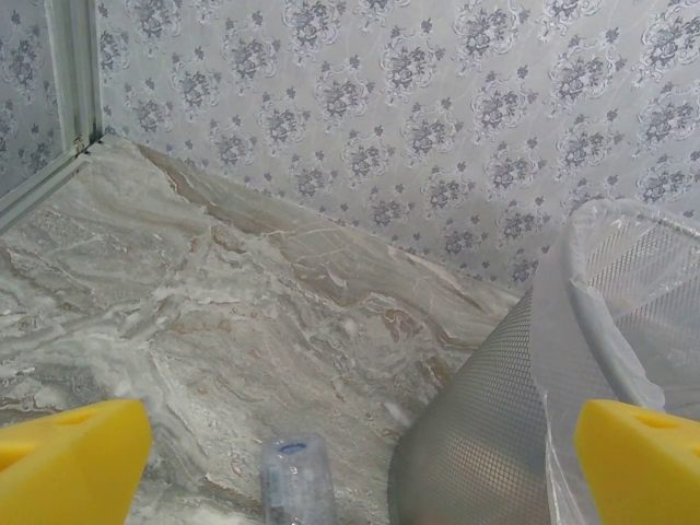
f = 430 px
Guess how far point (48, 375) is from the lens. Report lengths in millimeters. It's roughly 352 mm from the lens.
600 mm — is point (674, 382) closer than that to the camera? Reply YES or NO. YES.
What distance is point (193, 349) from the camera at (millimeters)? It's roughly 413 mm from the lens.
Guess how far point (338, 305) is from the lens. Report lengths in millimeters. The camera is 514 mm from point (338, 305).
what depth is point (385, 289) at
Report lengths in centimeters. I'd say 56.2 cm.
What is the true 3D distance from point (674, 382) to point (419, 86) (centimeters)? ~38.7 cm
